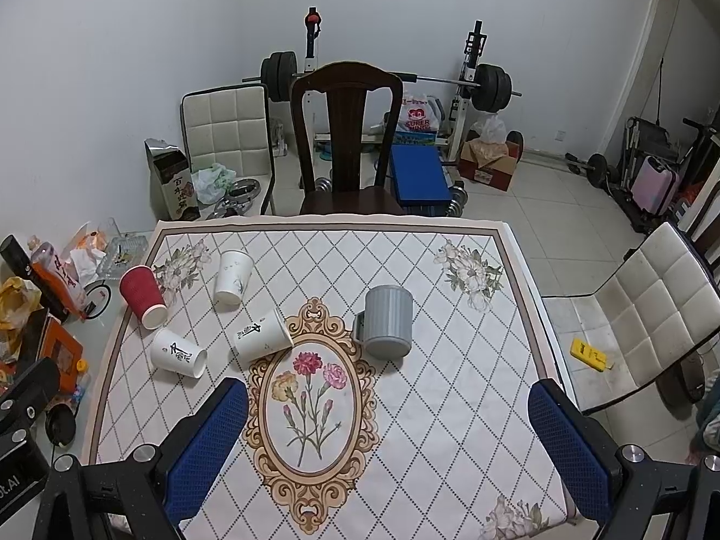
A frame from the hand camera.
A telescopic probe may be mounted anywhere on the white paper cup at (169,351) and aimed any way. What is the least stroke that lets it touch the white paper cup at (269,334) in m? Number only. 0.056
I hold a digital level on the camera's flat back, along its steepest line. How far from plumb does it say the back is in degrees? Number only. 49
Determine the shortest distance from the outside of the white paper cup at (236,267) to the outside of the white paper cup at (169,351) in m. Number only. 0.105
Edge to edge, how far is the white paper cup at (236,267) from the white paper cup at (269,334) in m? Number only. 0.082
